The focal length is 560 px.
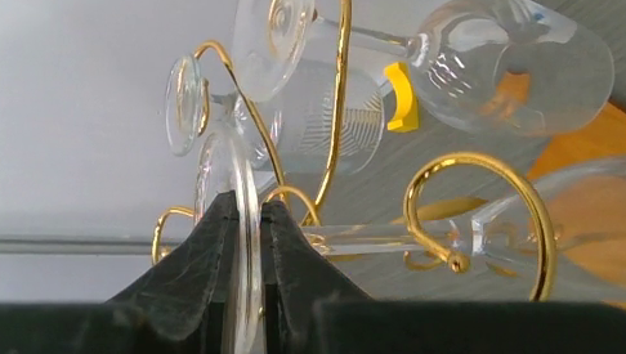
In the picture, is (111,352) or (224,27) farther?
(224,27)

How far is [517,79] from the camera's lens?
26.2 cm

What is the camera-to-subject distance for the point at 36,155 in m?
0.724

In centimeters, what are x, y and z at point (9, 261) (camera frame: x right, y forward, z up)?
(-55.2, 97.4, -15.5)

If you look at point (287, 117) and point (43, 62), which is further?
point (43, 62)

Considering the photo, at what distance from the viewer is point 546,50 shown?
0.263 m

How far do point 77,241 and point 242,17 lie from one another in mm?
918

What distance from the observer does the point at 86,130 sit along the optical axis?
0.691m

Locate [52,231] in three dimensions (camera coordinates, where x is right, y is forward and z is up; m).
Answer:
(-0.481, 0.992, -0.100)

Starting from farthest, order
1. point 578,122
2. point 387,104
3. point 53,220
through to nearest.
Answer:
point 53,220, point 387,104, point 578,122

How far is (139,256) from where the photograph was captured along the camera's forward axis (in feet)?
3.655

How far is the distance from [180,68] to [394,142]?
40.6 cm

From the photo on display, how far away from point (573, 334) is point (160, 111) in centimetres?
68.1

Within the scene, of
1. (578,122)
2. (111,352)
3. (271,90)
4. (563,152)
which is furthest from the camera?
(563,152)

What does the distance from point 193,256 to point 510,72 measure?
208 millimetres

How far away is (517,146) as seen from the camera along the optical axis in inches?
20.79

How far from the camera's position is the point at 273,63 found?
231 mm

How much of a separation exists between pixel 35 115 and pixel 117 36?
185 millimetres

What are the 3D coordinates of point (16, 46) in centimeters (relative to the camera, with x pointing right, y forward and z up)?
(-29.5, 52.0, 12.9)

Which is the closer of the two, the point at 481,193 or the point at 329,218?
the point at 481,193

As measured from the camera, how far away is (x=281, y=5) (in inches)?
8.83

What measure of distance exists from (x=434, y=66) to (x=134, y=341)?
247mm

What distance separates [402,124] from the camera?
0.636 m
